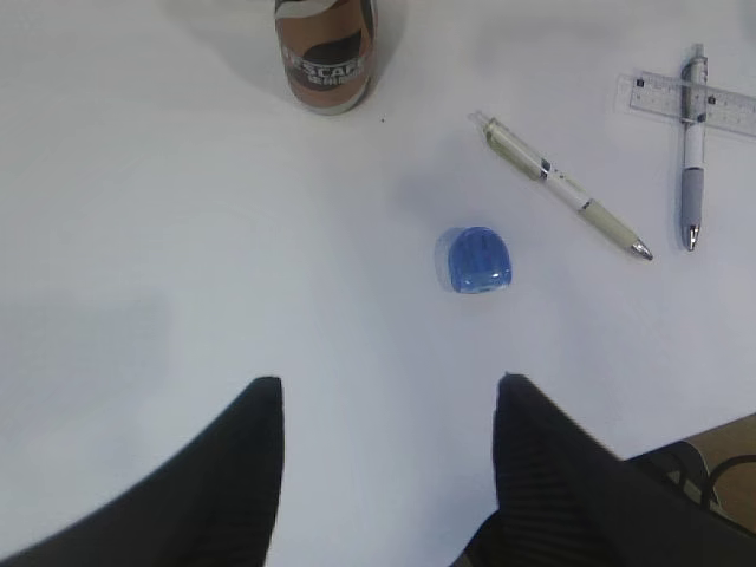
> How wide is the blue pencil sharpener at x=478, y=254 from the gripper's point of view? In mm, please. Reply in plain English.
Side to side, the width of the blue pencil sharpener at x=478, y=254 is about 37 millimeters.
